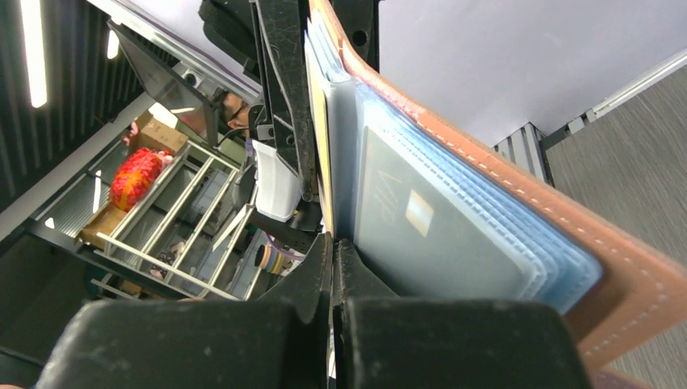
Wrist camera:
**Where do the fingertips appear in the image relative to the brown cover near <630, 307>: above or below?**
above

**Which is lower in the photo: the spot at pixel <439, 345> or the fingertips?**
the spot at pixel <439, 345>

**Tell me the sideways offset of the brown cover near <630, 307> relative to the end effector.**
2.0 in to the right

